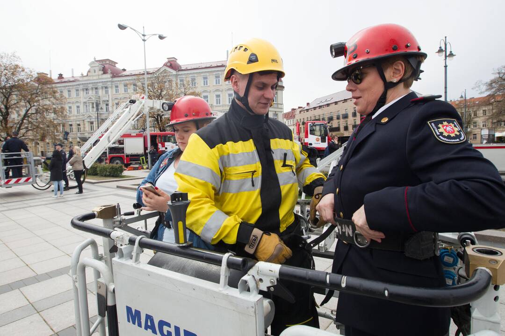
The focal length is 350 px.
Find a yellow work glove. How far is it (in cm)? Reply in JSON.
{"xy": [267, 247], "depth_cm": 136.1}
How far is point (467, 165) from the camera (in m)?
1.001
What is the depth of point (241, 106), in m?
1.668
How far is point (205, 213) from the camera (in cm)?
135.4
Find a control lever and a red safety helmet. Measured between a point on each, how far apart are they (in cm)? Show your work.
Control lever: at (179, 216), depth ≈ 120.7 cm
Red safety helmet: at (376, 47), depth ≈ 132.1 cm
Difference in the image plane ≈ 96.3 cm
Depth difference = 132.1 - 120.7 = 11.4 cm
Total distance = √(difference in the image plane² + depth difference²) = √(96.3² + 11.4²) = 97.0 cm
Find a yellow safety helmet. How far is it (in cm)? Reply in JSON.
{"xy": [254, 58], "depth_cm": 156.4}
